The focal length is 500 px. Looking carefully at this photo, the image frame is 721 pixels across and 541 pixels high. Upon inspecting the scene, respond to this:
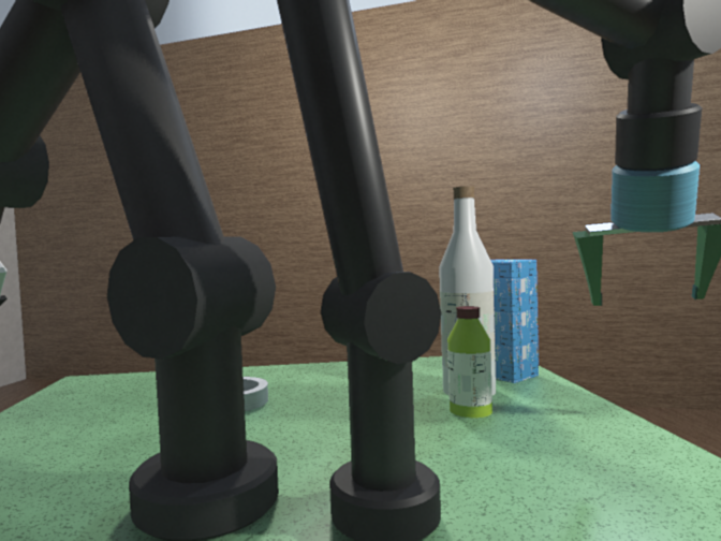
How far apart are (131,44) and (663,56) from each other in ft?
1.531

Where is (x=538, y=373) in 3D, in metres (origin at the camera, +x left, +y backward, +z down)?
(-0.286, -0.829, 0.166)

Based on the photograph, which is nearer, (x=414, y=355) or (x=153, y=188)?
(x=414, y=355)

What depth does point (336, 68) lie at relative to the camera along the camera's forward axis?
0.353 meters

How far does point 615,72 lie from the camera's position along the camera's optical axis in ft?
1.642

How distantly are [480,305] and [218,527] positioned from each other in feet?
1.498

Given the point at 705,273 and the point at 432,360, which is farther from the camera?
the point at 432,360

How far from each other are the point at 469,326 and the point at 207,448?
1.195 ft

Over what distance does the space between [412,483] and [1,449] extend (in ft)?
1.630

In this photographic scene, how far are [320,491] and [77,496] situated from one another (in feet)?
0.744

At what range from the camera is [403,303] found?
0.373 meters

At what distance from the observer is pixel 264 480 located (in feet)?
1.362

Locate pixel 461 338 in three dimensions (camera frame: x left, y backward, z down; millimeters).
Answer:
(-127, -644, 87)

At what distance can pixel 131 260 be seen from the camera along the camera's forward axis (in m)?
0.390

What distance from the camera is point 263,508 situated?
1.355 ft

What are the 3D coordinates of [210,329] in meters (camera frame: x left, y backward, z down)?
(0.118, -0.391, 0.046)

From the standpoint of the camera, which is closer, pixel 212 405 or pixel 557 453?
pixel 212 405

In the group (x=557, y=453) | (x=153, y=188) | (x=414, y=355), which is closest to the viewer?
(x=414, y=355)

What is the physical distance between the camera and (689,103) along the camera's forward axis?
48.3 centimetres

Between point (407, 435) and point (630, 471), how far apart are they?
0.810 ft

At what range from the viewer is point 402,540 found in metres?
0.370

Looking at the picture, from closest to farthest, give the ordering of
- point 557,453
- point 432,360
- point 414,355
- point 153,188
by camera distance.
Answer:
point 414,355 → point 153,188 → point 557,453 → point 432,360

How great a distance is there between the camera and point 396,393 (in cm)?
38.5
